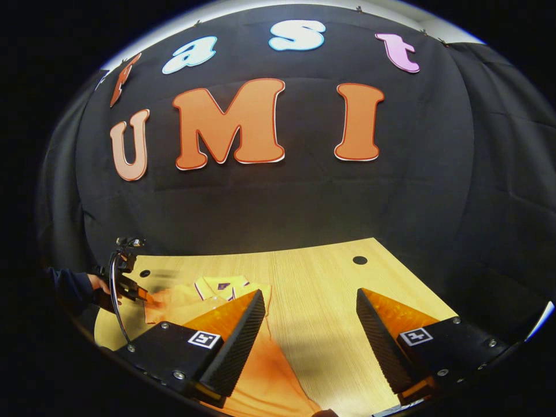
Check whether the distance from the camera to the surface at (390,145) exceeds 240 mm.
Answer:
Yes.
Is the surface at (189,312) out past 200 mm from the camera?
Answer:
Yes.
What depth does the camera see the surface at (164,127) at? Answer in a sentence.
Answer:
I'd say 453 mm.
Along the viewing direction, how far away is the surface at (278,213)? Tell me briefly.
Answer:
Depth: 600 mm.
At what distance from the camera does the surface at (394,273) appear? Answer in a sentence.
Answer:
It's roughly 456 mm from the lens.
